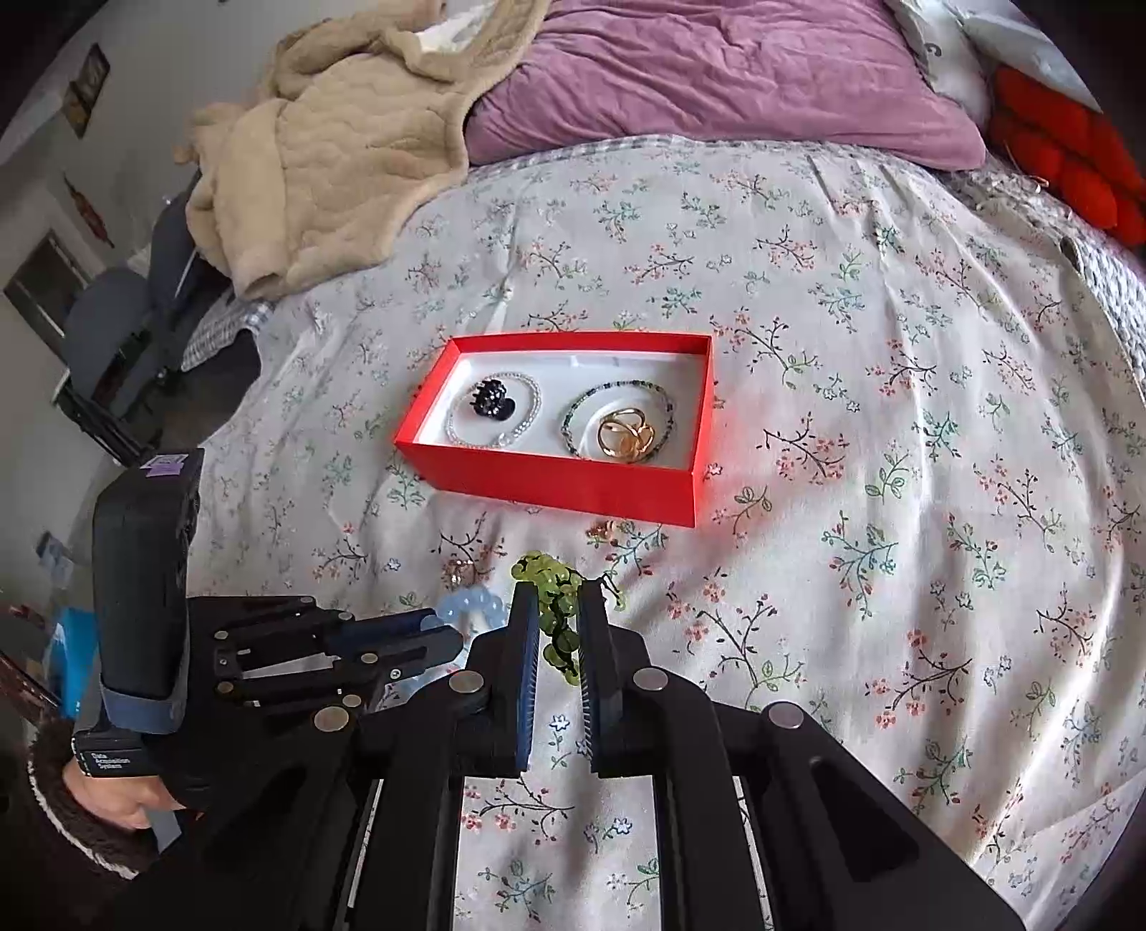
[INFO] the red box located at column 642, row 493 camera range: 0.218 m.
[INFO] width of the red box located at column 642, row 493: 0.109 m.
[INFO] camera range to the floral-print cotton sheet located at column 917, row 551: 0.177 m.
